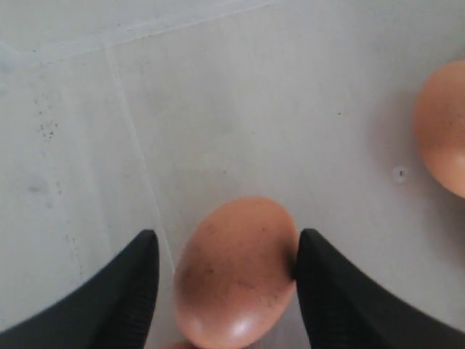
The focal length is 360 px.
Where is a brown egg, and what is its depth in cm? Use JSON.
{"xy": [235, 286], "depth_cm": 10.9}
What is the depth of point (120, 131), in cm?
16.7
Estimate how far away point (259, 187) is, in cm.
16.8
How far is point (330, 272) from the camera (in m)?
0.090
